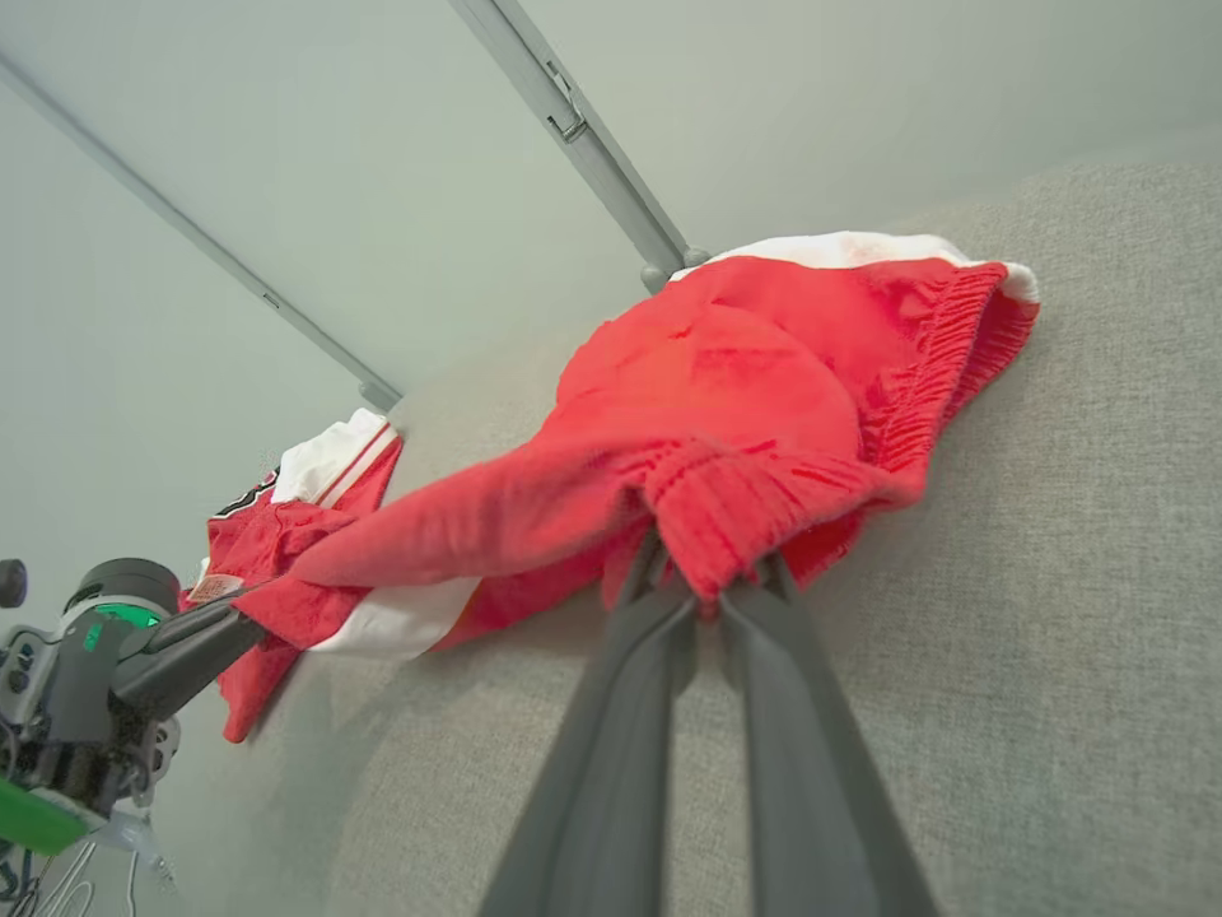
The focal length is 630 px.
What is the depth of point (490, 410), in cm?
44.8
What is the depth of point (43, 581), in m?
0.923
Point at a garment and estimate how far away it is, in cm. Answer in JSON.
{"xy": [830, 329], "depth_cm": 20.0}
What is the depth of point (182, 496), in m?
1.064
